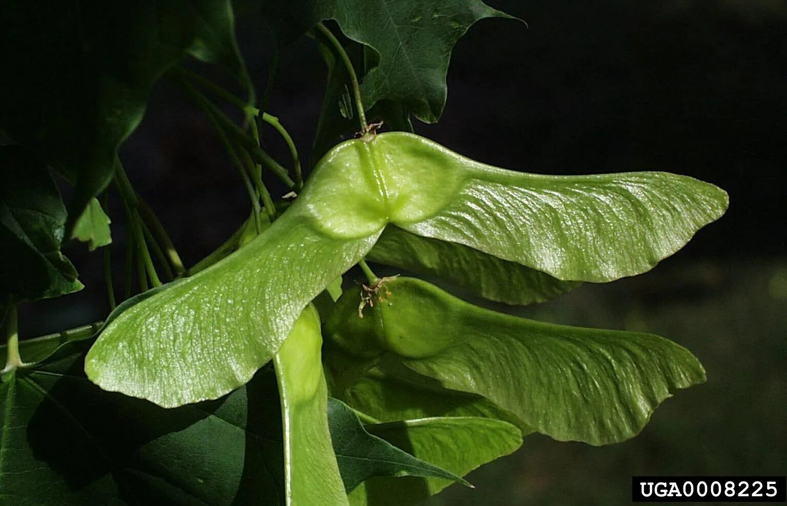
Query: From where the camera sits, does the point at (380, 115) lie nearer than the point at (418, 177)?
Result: no
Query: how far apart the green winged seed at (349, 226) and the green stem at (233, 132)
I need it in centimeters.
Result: 2.4 cm
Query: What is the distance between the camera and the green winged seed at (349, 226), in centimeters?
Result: 17.9 cm
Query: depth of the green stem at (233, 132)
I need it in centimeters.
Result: 19.1 cm
